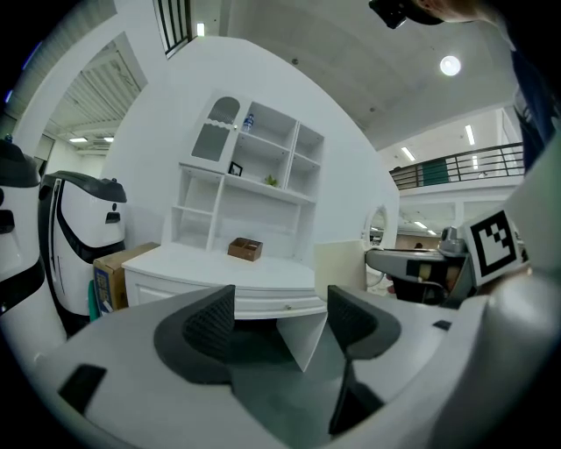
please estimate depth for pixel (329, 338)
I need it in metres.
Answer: 1.122 metres or so.
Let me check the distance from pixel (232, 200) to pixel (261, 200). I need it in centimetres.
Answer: 24.1 centimetres
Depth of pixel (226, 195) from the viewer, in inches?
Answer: It's roughly 39.7 inches from the lens.
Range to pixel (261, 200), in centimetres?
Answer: 111.0 centimetres.
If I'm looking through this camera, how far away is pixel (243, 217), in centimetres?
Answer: Around 106.3 centimetres.
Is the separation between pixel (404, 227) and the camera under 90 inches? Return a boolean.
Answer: False
